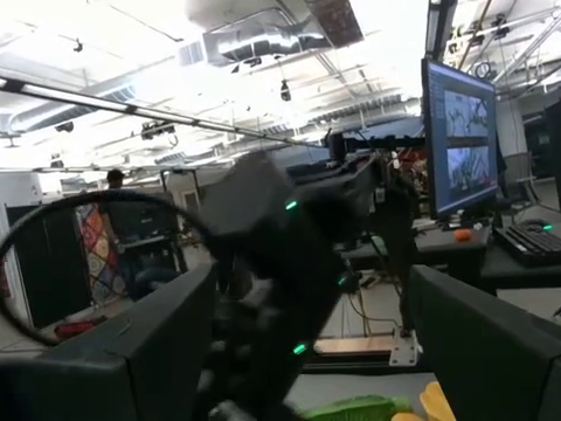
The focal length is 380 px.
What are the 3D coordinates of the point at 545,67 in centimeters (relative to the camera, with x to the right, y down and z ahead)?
(323.6, -175.0, 460.4)

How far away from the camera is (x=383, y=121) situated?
17.548ft

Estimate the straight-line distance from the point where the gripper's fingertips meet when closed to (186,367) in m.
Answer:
0.043

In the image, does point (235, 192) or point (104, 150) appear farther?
point (104, 150)

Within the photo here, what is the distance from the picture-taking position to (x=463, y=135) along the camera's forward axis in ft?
3.708

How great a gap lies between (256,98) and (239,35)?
153.1 centimetres

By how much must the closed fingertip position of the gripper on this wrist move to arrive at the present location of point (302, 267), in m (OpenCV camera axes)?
(0.005, 0.017, 0.141)

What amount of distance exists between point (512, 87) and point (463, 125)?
14.908ft

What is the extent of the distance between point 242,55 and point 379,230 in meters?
3.820

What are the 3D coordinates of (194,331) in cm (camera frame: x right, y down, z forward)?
(-1.9, 2.7, 8.5)

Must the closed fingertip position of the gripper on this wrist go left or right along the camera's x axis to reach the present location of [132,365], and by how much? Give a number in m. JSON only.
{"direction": "left", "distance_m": 0.033}

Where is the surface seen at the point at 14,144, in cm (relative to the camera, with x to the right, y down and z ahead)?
(-346.5, -86.0, 488.2)

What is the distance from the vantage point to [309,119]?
17.763ft

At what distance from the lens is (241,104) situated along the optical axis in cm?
548.4

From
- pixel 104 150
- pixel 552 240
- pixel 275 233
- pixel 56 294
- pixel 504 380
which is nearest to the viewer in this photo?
pixel 504 380

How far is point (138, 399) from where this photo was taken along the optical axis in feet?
0.196

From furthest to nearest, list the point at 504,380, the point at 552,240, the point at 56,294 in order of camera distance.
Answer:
the point at 56,294
the point at 552,240
the point at 504,380

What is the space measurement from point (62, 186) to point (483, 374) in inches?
235.25

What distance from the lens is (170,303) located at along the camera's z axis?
3.10 inches

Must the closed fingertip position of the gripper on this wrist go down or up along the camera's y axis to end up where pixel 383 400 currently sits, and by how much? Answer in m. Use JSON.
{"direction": "down", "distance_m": 0.267}

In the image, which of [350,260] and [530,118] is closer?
[350,260]

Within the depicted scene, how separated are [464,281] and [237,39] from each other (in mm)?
3597

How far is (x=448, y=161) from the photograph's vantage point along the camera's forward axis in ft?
3.345

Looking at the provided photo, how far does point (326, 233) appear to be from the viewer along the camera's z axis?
278 millimetres

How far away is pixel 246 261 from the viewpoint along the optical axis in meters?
0.231

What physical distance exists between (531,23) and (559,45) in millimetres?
413

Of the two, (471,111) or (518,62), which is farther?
(518,62)
